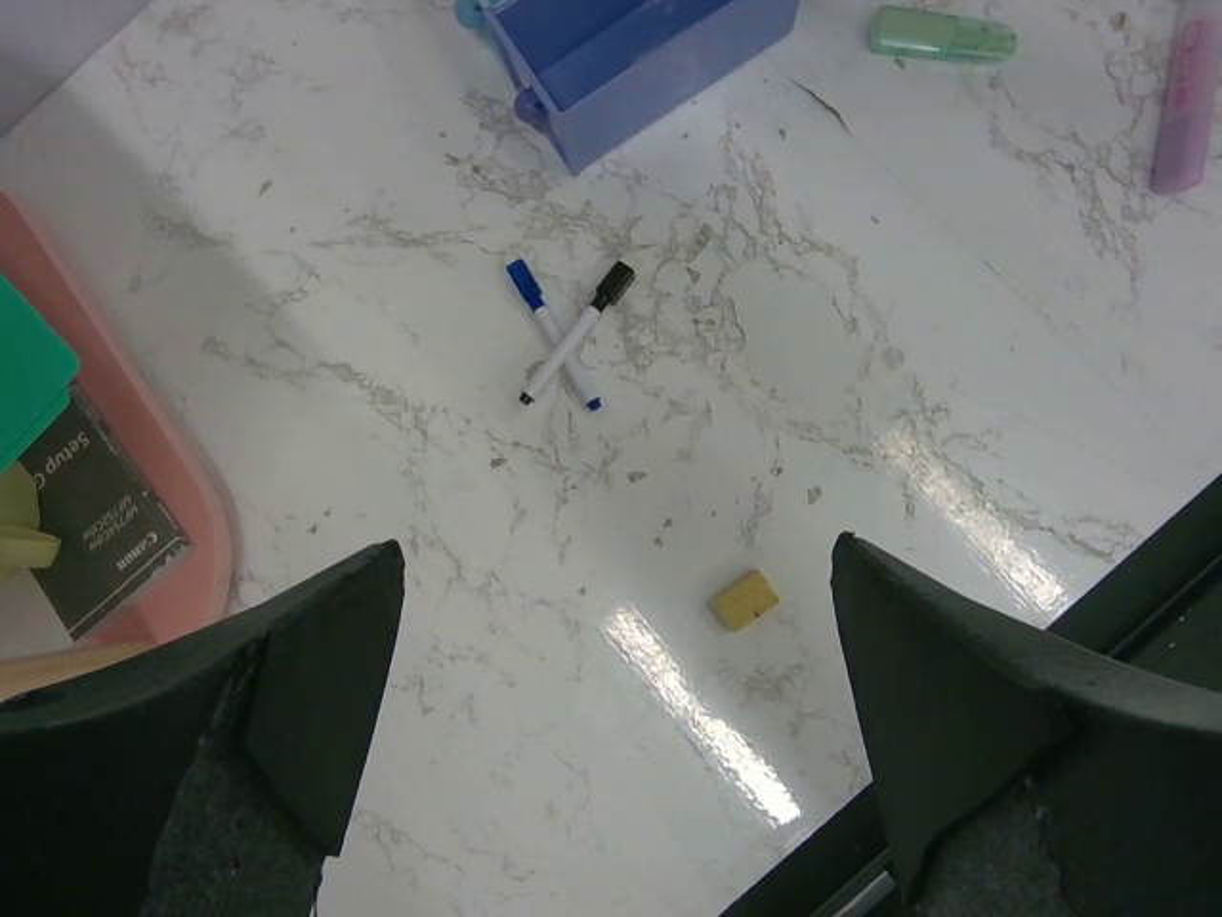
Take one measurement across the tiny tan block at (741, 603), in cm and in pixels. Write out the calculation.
Physical size ≈ 3.3 cm
Edge pixels: (720, 618), (769, 585)
Size in the image = √((769 - 720)² + (618 - 585)²) = 59 px
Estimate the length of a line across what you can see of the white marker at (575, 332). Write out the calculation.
Physical size ≈ 10.2 cm
Edge pixels: (522, 400), (628, 267)
Size in the image = √((628 - 522)² + (400 - 267)²) = 170 px
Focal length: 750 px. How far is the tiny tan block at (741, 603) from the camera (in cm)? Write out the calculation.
Distance = focal length · physical size / size in the image = 750 · 3.3 / 59 = 41.9 cm
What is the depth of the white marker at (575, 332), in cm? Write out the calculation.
Distance = focal length · physical size / size in the image = 750 · 10.2 / 170 = 45.0 cm
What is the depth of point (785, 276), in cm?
45.1
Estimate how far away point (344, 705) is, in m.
0.118
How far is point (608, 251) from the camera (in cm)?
46.6
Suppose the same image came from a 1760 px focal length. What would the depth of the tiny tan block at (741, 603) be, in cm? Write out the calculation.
Distance = focal length · physical size / size in the image = 1760 · 3.3 / 59 = 98.4 cm
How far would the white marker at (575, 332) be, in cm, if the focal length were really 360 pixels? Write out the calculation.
Distance = focal length · physical size / size in the image = 360 · 10.2 / 170 = 21.6 cm
